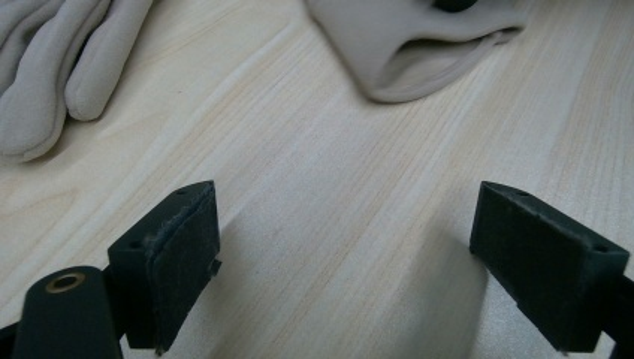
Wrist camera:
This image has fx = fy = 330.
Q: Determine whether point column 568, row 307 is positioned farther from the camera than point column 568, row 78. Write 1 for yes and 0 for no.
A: 0
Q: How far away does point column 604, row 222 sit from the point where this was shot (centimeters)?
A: 10.8
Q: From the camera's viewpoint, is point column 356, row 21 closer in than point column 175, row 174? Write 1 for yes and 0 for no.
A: 0
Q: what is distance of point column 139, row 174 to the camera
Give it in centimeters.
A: 11.7
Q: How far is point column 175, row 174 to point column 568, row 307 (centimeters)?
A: 11.7
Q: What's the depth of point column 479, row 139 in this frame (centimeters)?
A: 12.4
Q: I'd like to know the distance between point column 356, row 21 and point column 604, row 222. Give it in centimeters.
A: 12.2
